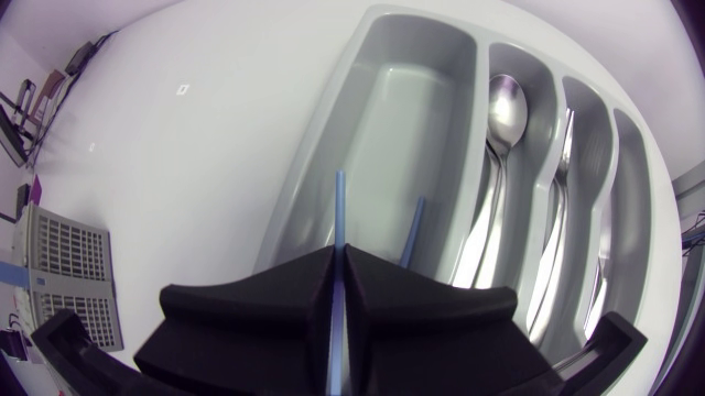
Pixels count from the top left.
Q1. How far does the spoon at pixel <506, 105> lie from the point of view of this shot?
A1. 15.2 centimeters

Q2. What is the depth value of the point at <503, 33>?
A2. 20.8 centimeters

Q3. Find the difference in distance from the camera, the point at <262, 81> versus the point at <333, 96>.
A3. 8.5 centimeters

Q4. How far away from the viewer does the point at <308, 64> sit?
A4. 21.9 centimeters

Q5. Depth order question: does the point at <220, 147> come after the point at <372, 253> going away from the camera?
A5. yes

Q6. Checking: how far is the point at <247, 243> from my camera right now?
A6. 17.2 centimeters

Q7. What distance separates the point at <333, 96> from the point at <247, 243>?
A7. 11.9 centimeters

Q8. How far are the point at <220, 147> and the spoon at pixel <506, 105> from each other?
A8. 23.8 centimeters

